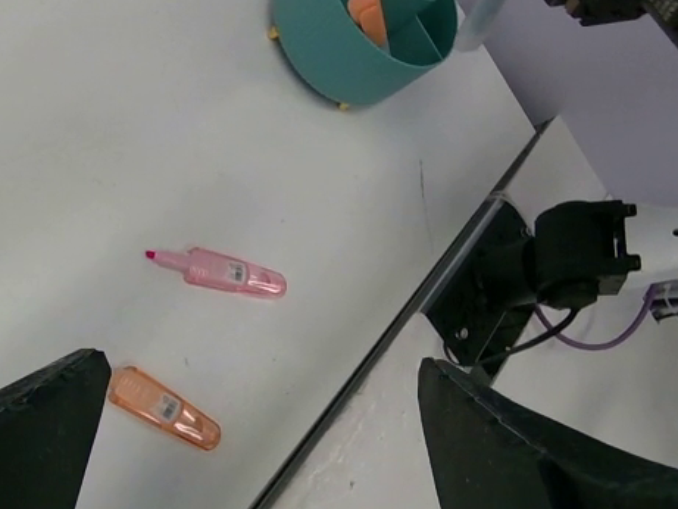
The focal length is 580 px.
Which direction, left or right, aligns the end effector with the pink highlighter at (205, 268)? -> Left
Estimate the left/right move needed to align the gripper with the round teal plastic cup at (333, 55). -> Right by 43 mm
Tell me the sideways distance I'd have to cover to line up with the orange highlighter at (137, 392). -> Left by 90 mm
